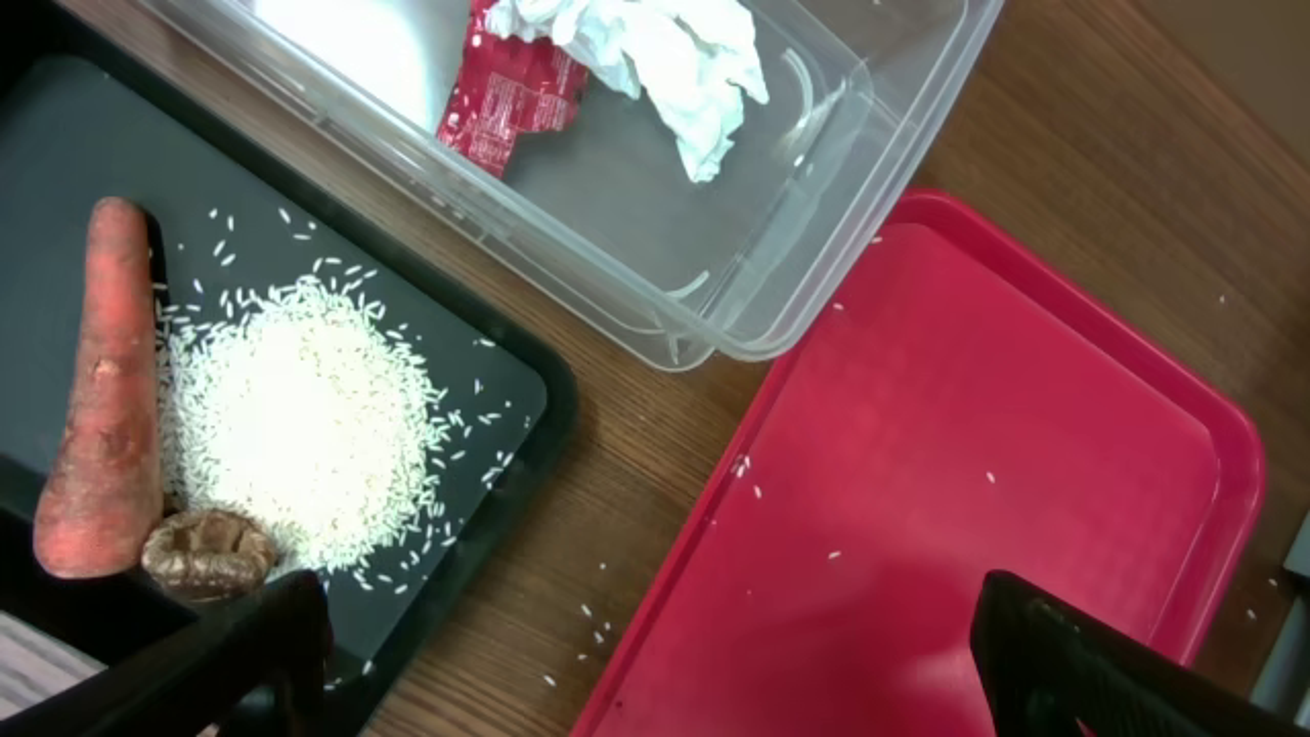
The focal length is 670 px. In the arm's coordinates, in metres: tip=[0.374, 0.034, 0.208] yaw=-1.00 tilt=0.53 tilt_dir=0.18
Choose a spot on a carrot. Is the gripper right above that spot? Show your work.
Carrot: at (103, 500)
Spot straight below the gripper: (554, 456)
Error right in the picture ~ -0.165 m
Error up in the picture ~ -0.011 m
Picture right, in the arm's axes = (cos(yaw), sin(yaw)) = (cos(-1.00), sin(-1.00)) = (0.540, -0.841)
Picture up, in the arm's axes = (-sin(yaw), cos(yaw)) = (0.841, 0.540)
Move = error right * picture right + error up * picture up = -0.165 * (0.540, -0.841) + (-0.011) * (0.841, 0.540) = (-0.098, 0.133) m
New position = tip + move = (0.374, 0.034) + (-0.098, 0.133) = (0.276, 0.167) m
Distance to move = sqrt((-0.098)**2 + 0.133**2) = 0.165 m
Lined up (within 0.02 m)? 0.165 >= 0.02, so no
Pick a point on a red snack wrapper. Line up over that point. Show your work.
Red snack wrapper: at (520, 80)
Spot straight below the gripper: (554, 456)
Error right in the picture ~ -0.017 m
Error up in the picture ~ 0.163 m
Picture right, in the arm's axes = (cos(yaw), sin(yaw)) = (cos(-1.00), sin(-1.00)) = (0.540, -0.841)
Picture up, in the arm's axes = (-sin(yaw), cos(yaw)) = (0.841, 0.540)
Move = error right * picture right + error up * picture up = -0.017 * (0.540, -0.841) + 0.163 * (0.841, 0.540) = (0.128, 0.102) m
New position = tip + move = (0.374, 0.034) + (0.128, 0.102) = (0.502, 0.136) m
Distance to move = sqrt(0.128**2 + 0.102**2) = 0.164 m
Lined up before moving (within 0.02 m)? 0.164 >= 0.02, so no
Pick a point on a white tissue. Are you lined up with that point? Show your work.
White tissue: at (670, 48)
Spot straight below the gripper: (554, 456)
Error right in the picture ~ 0.047 m
Error up in the picture ~ 0.180 m
Picture right, in the arm's axes = (cos(yaw), sin(yaw)) = (cos(-1.00), sin(-1.00)) = (0.540, -0.841)
Picture up, in the arm's axes = (-sin(yaw), cos(yaw)) = (0.841, 0.540)
Move = error right * picture right + error up * picture up = 0.047 * (0.540, -0.841) + 0.180 * (0.841, 0.540) = (0.177, 0.058) m
New position = tip + move = (0.374, 0.034) + (0.177, 0.058) = (0.551, 0.092) m
Distance to move = sqrt(0.177**2 + 0.058**2) = 0.186 m
Lined up (within 0.02 m)? 0.186 >= 0.02, so no
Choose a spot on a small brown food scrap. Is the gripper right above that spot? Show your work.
Small brown food scrap: at (211, 555)
Spot straight below the gripper: (554, 456)
Error right in the picture ~ -0.132 m
Error up in the picture ~ -0.034 m
Picture right, in the arm's axes = (cos(yaw), sin(yaw)) = (cos(-1.00), sin(-1.00)) = (0.540, -0.841)
Picture up, in the arm's axes = (-sin(yaw), cos(yaw)) = (0.841, 0.540)
Move = error right * picture right + error up * picture up = -0.132 * (0.540, -0.841) + (-0.034) * (0.841, 0.540) = (-0.100, 0.093) m
New position = tip + move = (0.374, 0.034) + (-0.100, 0.093) = (0.274, 0.127) m
Distance to move = sqrt((-0.100)**2 + 0.093**2) = 0.137 m
Lined up (within 0.02 m)? 0.137 >= 0.02, so no
